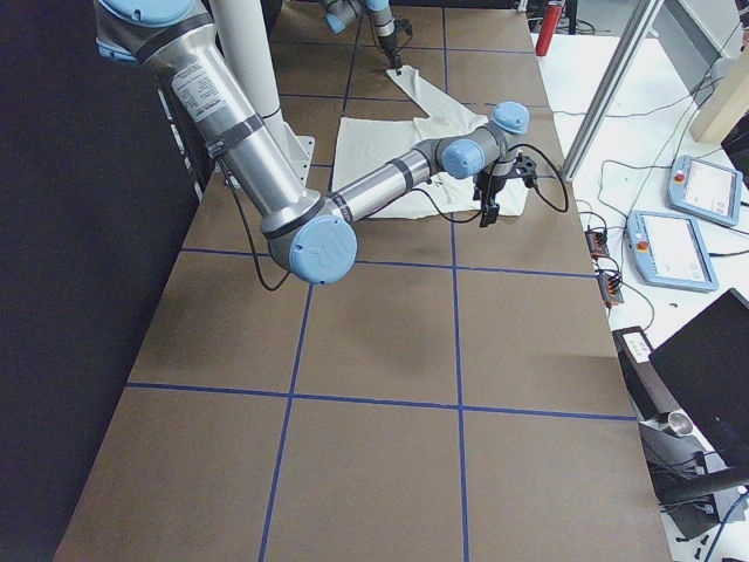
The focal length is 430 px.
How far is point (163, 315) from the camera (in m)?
1.137
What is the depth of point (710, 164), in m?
1.625
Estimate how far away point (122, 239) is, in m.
1.049
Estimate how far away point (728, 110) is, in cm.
160.4
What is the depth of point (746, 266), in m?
1.365
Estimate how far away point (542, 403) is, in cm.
100.9
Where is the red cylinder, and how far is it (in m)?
(551, 19), 1.960 m
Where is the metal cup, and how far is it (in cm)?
(679, 423), 106.0 cm
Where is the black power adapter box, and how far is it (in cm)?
(650, 396), 106.7 cm
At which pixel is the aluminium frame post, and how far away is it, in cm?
(629, 38), 106.1 cm
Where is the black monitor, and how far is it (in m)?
(705, 367), 0.870 m
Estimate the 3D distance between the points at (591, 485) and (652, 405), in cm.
30.2
